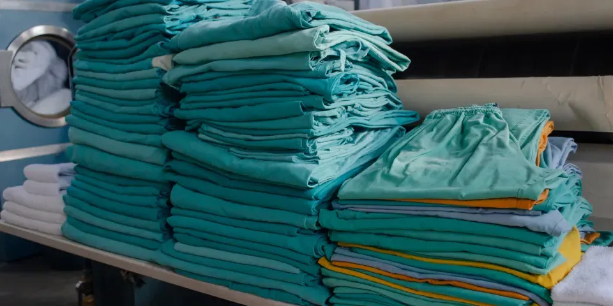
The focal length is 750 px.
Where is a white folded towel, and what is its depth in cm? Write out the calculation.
Pixel: (48, 172)
Edges: (23, 173), (74, 170)
Size in pixels = √((74 − 23)² + (173 − 170)²) = 51 px
Physical size ≈ 14.0 cm
Depth = focal length × physical size ÷ size in pixels = 750 × 14.0 ÷ 51 = 205.9 cm
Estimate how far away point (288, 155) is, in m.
1.477
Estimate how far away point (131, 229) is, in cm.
174.9
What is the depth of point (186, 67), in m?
1.612
